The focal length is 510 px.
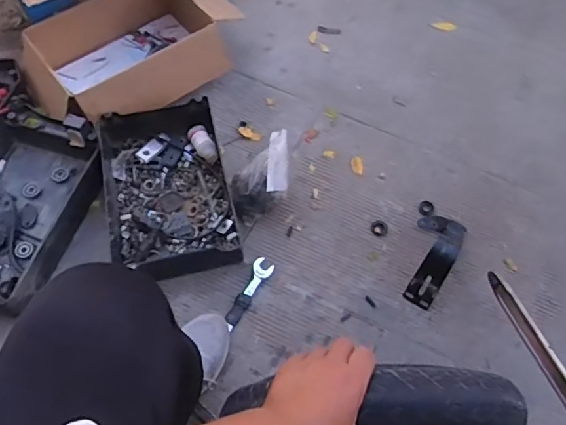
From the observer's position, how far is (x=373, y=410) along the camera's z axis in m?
0.466

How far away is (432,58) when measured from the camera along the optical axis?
117.3 cm

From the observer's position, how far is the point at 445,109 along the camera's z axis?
109.3 cm

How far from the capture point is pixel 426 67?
1157mm

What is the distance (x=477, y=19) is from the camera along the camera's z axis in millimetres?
1246

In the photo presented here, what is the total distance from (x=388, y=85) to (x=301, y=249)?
0.446 m

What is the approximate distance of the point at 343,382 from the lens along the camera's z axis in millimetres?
453

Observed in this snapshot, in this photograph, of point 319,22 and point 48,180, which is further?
point 319,22

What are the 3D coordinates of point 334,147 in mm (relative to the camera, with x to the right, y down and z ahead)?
(106, -132, 1037)

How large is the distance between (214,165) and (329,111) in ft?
0.918

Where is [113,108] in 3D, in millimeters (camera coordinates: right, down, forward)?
(-321, -197, 980)

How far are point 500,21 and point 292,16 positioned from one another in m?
0.512

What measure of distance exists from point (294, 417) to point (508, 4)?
4.120ft

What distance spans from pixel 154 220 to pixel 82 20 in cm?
48.4

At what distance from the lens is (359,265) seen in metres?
0.912

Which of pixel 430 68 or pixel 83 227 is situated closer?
pixel 83 227

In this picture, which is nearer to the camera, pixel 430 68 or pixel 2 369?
pixel 2 369

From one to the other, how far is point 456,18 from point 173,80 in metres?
0.726

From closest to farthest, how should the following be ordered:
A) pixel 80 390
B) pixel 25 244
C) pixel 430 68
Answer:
pixel 80 390, pixel 25 244, pixel 430 68

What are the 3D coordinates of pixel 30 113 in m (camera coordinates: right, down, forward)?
(-0.484, -0.189, 0.997)

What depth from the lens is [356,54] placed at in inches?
46.28

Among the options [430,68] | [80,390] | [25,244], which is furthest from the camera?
[430,68]

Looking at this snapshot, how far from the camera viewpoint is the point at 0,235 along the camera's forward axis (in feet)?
3.010
